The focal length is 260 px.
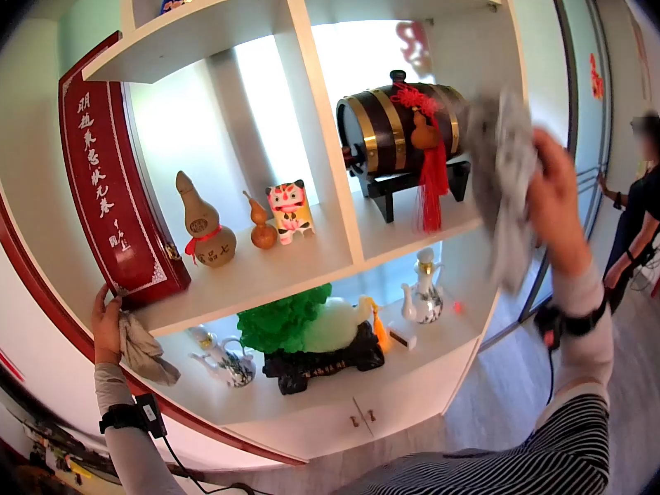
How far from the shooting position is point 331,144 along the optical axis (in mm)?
253

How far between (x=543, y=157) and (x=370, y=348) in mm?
559

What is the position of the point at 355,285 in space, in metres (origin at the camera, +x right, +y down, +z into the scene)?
(0.074, 0.110, 0.721)

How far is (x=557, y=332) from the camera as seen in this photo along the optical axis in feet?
0.66

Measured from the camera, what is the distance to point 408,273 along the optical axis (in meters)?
0.76

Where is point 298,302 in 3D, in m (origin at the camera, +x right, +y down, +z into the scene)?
(-0.062, 0.107, 0.487)

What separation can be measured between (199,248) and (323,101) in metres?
0.31

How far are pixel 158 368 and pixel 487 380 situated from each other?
1.69m

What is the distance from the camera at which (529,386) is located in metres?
1.02

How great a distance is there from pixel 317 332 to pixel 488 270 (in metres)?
0.37

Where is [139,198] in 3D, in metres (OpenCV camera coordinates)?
(-0.301, -0.079, 0.313)

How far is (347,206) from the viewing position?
301mm

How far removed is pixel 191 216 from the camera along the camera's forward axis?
14.52 inches

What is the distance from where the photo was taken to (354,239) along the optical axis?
329 mm

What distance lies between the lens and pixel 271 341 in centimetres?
48.4

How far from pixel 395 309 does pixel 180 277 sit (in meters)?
0.64

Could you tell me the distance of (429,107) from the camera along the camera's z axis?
297 millimetres
